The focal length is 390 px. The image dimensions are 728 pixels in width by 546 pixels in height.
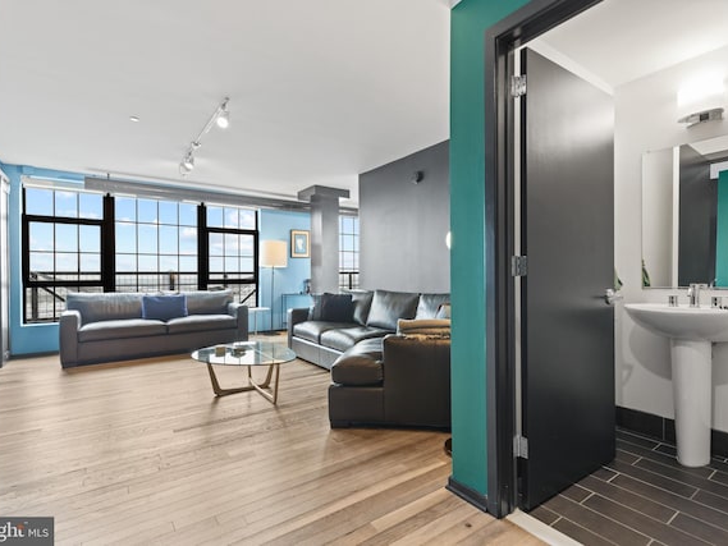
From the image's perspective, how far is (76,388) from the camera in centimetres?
382

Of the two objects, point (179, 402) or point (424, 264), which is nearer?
point (179, 402)

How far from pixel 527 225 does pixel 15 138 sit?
5183 mm

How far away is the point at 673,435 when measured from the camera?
2470mm

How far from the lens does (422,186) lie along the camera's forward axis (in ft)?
15.4

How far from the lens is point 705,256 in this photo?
2.33 meters

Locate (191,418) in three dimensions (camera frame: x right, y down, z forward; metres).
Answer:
(-1.32, 1.12, 3.00)

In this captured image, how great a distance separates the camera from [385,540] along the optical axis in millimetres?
1610

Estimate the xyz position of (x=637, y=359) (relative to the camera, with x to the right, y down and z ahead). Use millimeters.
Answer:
(1939, 615, 2671)

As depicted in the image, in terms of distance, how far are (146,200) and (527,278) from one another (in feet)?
21.1

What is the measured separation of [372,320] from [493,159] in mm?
3160

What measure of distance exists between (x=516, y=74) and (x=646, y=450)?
2.38 m

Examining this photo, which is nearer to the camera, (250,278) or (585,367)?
(585,367)

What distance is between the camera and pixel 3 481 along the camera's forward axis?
2.13m

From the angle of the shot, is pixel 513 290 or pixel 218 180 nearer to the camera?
pixel 513 290

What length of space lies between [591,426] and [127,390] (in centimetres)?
388

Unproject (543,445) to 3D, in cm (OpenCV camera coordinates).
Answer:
(86, 83, 182)

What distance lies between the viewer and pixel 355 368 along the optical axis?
9.13ft

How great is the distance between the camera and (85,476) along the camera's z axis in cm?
218

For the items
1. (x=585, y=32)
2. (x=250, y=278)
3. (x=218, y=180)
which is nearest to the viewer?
(x=585, y=32)

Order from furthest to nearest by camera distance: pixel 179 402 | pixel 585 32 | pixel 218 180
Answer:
pixel 218 180, pixel 179 402, pixel 585 32

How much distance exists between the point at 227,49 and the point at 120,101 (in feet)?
4.55

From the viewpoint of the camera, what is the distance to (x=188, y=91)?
3097 millimetres
